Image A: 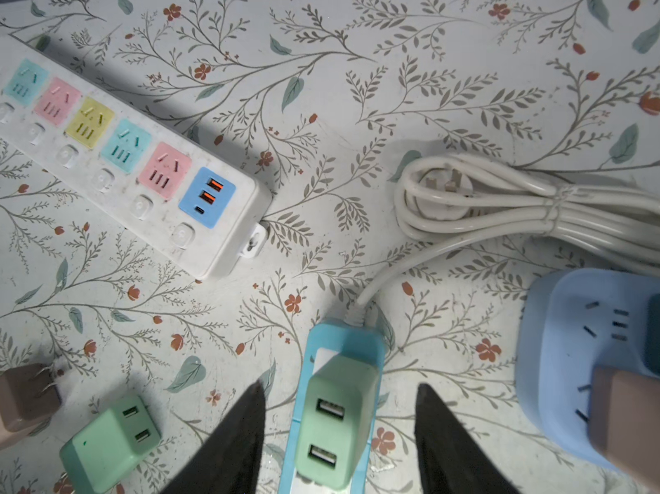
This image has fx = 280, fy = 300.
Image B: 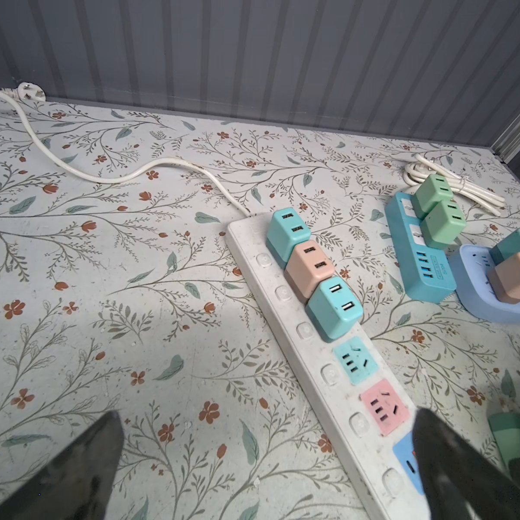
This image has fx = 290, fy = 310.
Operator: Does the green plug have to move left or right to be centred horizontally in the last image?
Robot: Left
